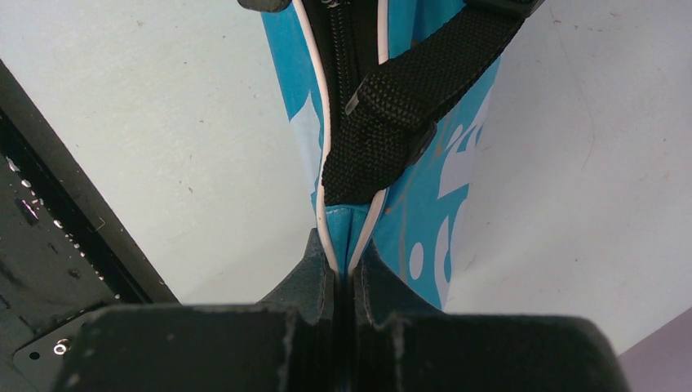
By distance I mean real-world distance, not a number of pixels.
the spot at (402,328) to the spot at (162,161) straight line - 270 millimetres
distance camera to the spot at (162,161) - 259 millimetres
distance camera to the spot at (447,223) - 244 millimetres
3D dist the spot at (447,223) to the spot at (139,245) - 230 millimetres
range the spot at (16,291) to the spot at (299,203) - 212 millimetres
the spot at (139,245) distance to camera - 266 millimetres
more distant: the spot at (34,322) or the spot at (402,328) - the spot at (34,322)
